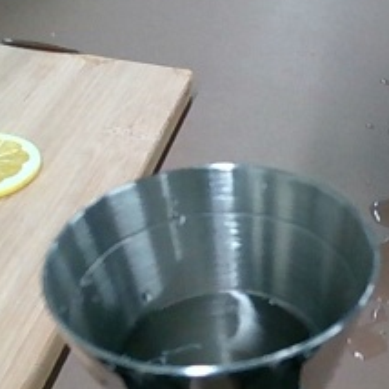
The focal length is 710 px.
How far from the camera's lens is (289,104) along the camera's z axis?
0.511 meters

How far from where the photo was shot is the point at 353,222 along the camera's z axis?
11.4 centimetres

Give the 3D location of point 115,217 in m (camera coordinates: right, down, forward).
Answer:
(-0.013, 0.004, 0.126)

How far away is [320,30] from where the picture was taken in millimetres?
622

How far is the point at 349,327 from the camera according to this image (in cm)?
10.0

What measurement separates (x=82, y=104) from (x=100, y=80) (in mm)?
33

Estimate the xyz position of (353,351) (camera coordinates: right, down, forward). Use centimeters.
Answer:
(7.5, 7.4, 32.7)

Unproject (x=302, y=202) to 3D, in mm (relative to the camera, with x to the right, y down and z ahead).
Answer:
(19, 1, 124)

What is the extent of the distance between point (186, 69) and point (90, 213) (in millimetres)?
392

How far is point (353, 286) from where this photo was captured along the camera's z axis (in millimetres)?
111

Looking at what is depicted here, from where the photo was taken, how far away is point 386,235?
0.396 metres

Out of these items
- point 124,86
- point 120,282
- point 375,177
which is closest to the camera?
point 120,282

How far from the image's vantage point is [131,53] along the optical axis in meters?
0.561

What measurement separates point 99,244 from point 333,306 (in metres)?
0.041

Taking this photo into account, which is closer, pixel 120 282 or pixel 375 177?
pixel 120 282

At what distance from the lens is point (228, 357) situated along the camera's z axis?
0.415 feet

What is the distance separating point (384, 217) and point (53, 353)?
0.680 feet

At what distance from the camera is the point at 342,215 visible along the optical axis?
0.383ft

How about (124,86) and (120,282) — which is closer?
(120,282)

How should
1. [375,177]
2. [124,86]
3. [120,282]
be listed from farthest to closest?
[124,86] > [375,177] > [120,282]

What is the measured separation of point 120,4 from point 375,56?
0.231m

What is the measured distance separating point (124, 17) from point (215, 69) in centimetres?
11.8
